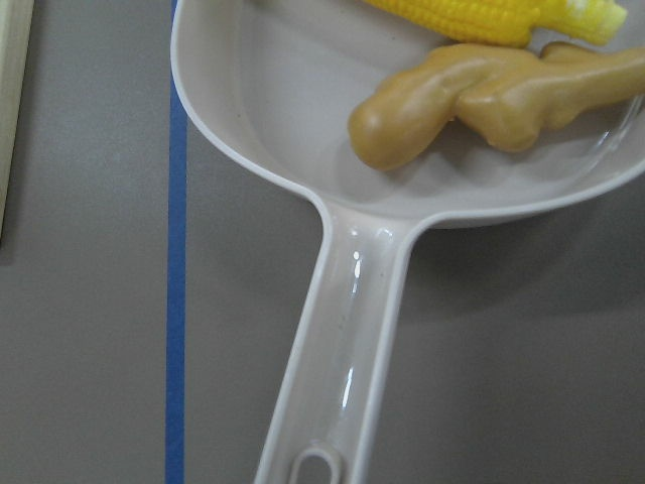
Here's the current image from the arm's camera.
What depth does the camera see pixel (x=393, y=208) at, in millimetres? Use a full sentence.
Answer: Measured from the camera, pixel (x=393, y=208) is 221 millimeters away.
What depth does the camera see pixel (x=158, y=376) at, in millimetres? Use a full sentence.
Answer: Measured from the camera, pixel (x=158, y=376) is 236 millimeters away.
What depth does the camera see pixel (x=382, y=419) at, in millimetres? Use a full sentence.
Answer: Measured from the camera, pixel (x=382, y=419) is 213 millimeters away.
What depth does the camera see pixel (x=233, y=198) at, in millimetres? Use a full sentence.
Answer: Measured from the camera, pixel (x=233, y=198) is 243 millimeters away.
